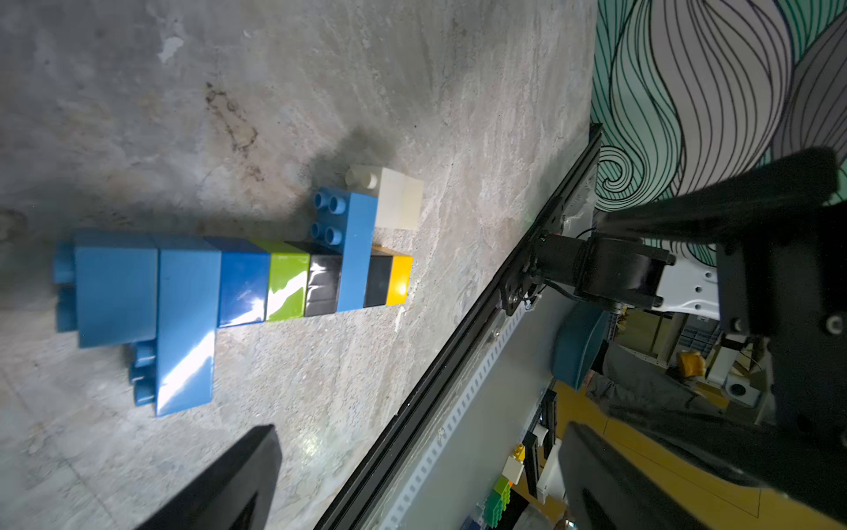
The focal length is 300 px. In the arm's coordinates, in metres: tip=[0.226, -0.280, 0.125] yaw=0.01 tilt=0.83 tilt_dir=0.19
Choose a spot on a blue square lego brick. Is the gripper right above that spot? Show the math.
Blue square lego brick: pixel (116, 258)
Spot straight below the gripper: (269, 314)
Offset right in the image ≈ -0.053 m
Offset up in the image ≈ 0.051 m
Image right, in the arm's axes = (cos(yaw), sin(yaw)) = (cos(0.01), sin(0.01)) = (1.000, 0.010)
Image up, in the arm's axes = (-sin(yaw), cos(yaw)) = (-0.010, 1.000)
Move = offset right · image right + offset up · image up = -0.053 · (1.000, 0.010) + 0.051 · (-0.010, 1.000) = (-0.054, 0.050) m
New position = tip + move = (0.226, -0.280) + (-0.054, 0.050) = (0.172, -0.230) m
Length of the move = √((-0.054)² + 0.050²) = 0.074 m
Lined up (within 0.02 m)? 0.074 ≥ 0.02, so no
